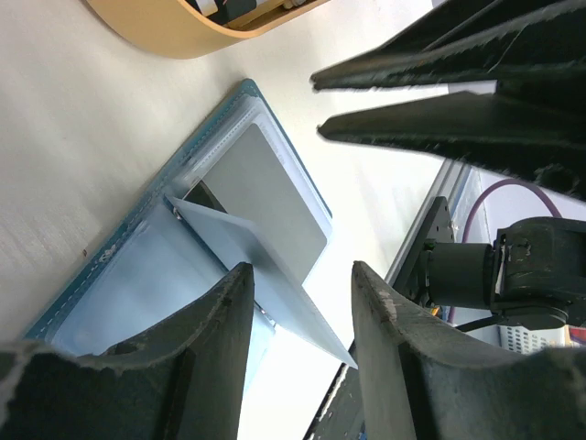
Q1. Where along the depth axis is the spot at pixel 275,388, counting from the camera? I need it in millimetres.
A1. 218

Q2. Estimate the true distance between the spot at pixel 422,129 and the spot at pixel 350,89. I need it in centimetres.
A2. 2.7

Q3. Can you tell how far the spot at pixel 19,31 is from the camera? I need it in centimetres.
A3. 12.3

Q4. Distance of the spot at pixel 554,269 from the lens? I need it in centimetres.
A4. 29.0

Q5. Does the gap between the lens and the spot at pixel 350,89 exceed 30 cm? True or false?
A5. false

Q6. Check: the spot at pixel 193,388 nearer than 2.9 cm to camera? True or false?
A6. false

